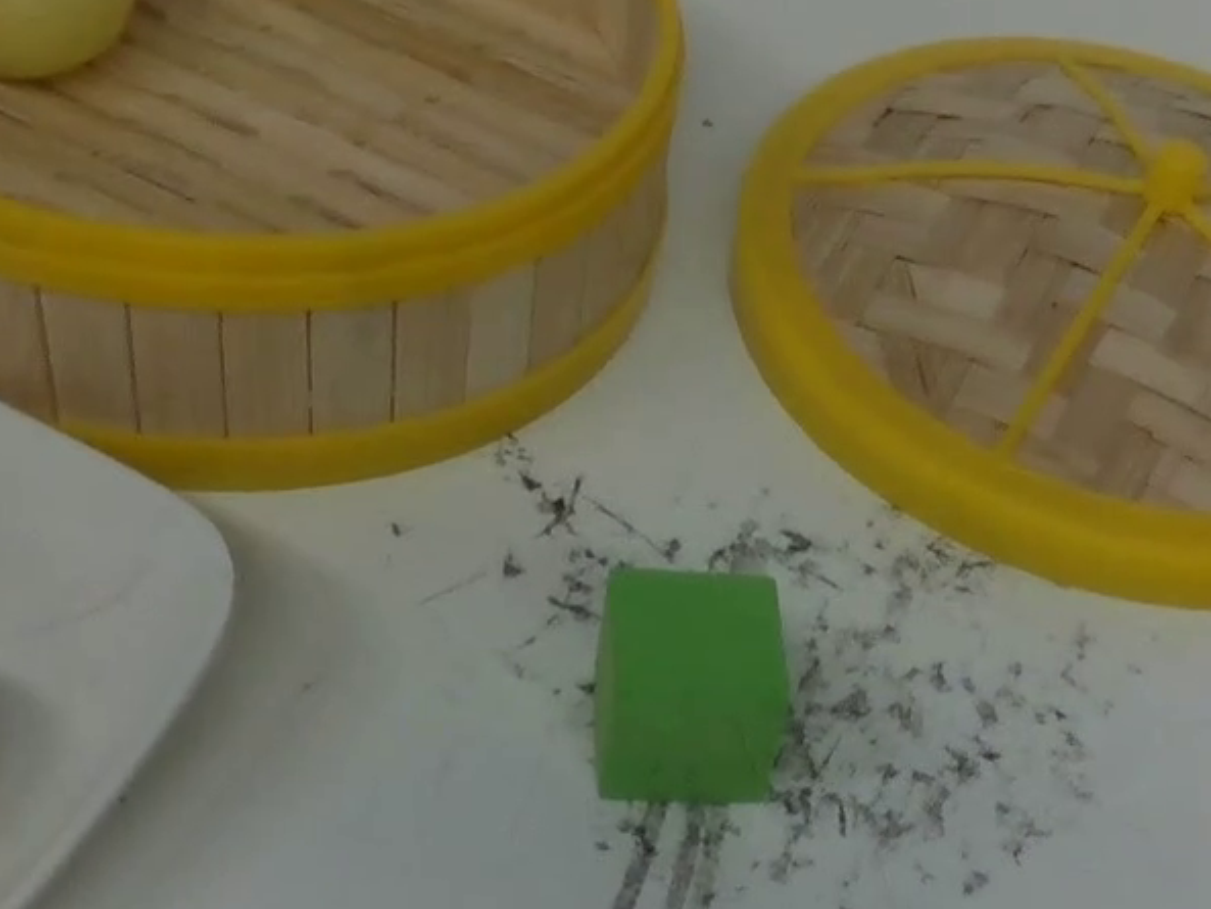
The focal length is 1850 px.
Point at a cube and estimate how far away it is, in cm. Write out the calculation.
Pixel: (695, 668)
Opposite edges: (692, 572), (692, 801)
Apparent span = 801 - 572 = 229 px
True span ≈ 4.7 cm
Depth = focal length × true span / apparent span = 1850 × 4.7 / 229 = 38.0 cm
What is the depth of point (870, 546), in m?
0.441
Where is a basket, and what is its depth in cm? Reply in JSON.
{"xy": [268, 246], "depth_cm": 37.8}
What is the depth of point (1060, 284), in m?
0.467
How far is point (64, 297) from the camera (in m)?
0.383
